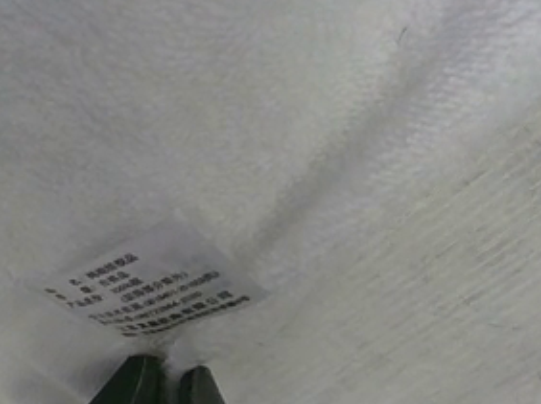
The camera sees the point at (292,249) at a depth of 14.1 centimetres.
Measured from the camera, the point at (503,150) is 13.9 centimetres away.
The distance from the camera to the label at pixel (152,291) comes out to 14.0 centimetres.
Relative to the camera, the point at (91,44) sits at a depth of 11.3 centimetres.
